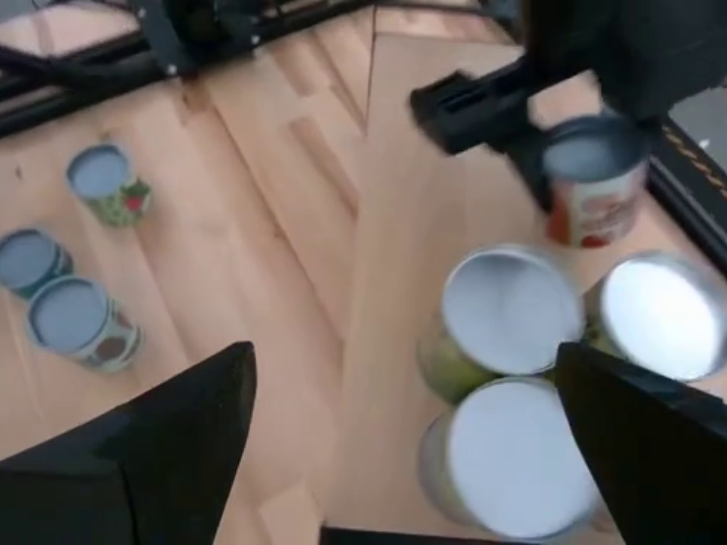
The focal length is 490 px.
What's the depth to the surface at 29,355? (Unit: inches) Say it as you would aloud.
eighteen inches

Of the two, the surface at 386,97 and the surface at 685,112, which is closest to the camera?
the surface at 386,97

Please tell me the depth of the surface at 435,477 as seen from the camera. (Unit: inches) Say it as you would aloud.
ten inches

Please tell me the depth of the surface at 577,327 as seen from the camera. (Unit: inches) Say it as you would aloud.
nine inches

